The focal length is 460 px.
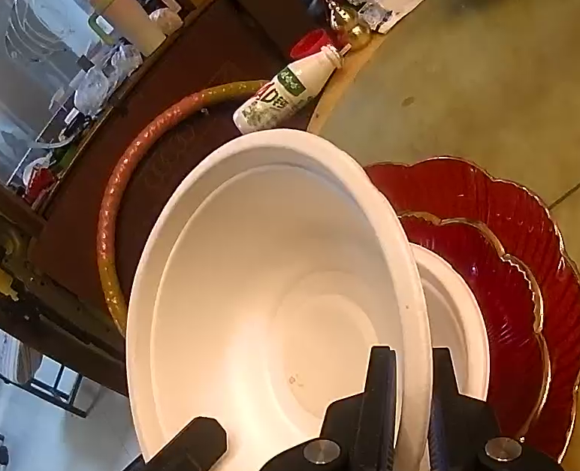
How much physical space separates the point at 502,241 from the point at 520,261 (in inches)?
0.59

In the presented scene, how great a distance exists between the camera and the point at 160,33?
1.183 m

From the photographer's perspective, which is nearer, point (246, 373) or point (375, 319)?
point (375, 319)

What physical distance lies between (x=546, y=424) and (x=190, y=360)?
151 millimetres

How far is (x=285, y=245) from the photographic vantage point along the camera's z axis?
194 millimetres

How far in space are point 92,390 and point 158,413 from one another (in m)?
2.366

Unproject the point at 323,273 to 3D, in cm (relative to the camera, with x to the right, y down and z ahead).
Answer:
(1.4, 1.5, 18.9)

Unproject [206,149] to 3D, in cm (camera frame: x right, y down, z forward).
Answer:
(-22.8, -22.5, 120.8)

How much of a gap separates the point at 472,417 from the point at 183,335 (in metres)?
0.149

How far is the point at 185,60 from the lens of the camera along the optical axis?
47.13 inches

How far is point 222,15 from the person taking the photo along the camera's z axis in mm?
1244

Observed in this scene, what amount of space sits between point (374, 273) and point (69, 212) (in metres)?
1.073

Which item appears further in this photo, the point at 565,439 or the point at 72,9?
the point at 72,9

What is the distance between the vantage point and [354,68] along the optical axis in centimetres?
52.5

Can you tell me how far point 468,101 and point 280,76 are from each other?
0.801ft

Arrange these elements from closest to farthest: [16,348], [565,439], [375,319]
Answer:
[565,439]
[375,319]
[16,348]

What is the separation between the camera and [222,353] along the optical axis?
0.208 meters

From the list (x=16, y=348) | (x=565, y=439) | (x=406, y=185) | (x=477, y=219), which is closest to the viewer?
(x=565, y=439)

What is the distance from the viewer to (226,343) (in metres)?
0.210

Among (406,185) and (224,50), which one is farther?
(224,50)

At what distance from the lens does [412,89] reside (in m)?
0.394

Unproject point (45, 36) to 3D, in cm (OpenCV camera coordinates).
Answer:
(-72.9, -54.4, 110.0)

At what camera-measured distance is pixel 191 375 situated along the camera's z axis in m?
0.203
